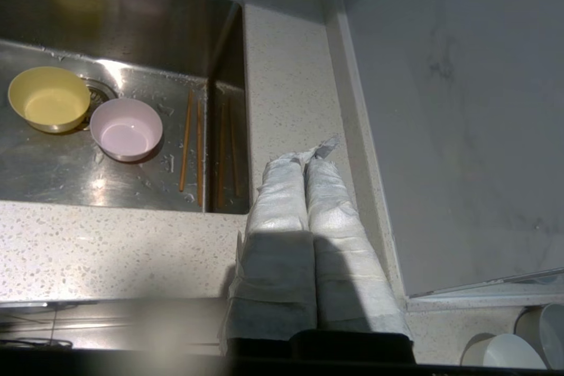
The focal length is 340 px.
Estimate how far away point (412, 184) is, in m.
0.416
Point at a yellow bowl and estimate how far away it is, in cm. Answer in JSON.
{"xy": [48, 93], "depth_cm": 62.3}
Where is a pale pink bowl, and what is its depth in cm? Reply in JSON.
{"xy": [126, 125], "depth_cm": 67.0}
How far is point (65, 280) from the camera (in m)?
0.341
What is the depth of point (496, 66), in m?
0.333
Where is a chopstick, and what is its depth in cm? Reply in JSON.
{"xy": [199, 117], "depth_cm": 73.6}
